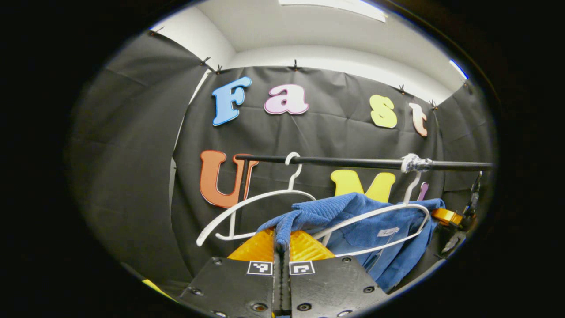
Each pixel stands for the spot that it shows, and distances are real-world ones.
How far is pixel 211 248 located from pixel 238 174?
50.4cm

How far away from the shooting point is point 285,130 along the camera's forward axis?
24.57 inches

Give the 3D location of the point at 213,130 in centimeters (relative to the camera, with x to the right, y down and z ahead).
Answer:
(-35.3, -19.1, 64.6)

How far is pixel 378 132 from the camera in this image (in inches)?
22.51

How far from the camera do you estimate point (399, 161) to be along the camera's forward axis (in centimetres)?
15.8

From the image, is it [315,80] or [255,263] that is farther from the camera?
[315,80]

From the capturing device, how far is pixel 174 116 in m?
0.53

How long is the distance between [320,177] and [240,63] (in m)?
1.04

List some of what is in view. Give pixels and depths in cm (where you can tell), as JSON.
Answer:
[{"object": "black rail", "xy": [353, 162], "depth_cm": 20.8}, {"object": "bare white hanger", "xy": [254, 196]}, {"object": "blue knit garment", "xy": [348, 205]}]

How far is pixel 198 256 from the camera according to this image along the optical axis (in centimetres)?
54.7

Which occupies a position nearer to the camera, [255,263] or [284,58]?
[255,263]

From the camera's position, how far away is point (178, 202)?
0.59m

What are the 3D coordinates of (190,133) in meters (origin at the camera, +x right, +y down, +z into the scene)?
(-0.489, -0.177, 0.623)

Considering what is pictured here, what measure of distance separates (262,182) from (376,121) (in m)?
0.66

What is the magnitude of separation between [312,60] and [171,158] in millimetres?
1114

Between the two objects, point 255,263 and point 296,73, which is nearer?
point 255,263

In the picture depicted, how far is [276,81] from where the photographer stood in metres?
0.68

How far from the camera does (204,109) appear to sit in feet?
2.15
